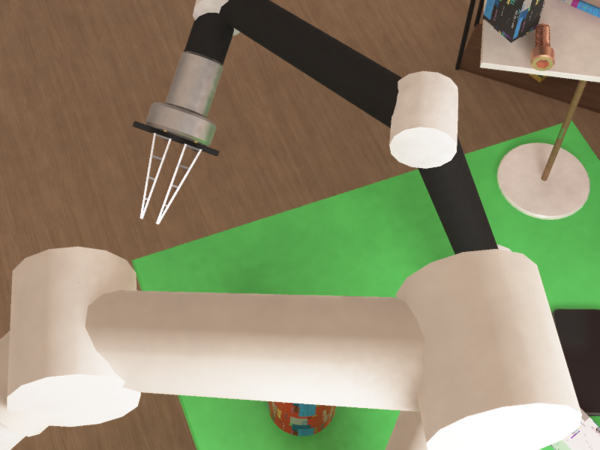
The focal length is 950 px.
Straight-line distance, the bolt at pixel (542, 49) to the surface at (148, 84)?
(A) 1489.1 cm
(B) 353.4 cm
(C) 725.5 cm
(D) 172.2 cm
D

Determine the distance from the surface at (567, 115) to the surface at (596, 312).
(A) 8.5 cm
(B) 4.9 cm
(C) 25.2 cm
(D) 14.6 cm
C

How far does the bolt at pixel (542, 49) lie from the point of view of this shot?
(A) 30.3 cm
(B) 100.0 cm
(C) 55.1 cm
B

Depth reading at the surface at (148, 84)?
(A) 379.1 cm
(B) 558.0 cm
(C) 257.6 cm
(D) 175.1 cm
C

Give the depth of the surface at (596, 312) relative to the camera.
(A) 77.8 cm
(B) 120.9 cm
B

